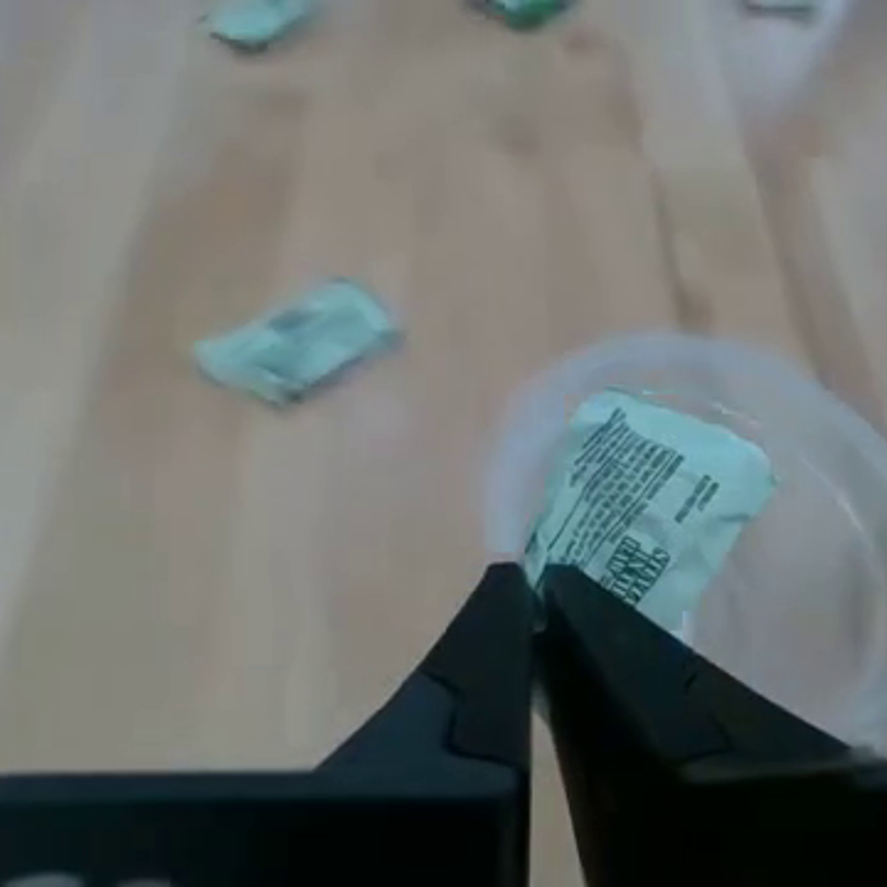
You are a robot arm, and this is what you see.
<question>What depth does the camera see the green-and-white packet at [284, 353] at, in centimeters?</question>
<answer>24.3 cm.</answer>
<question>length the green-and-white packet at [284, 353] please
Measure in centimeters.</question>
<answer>5.6 cm.</answer>
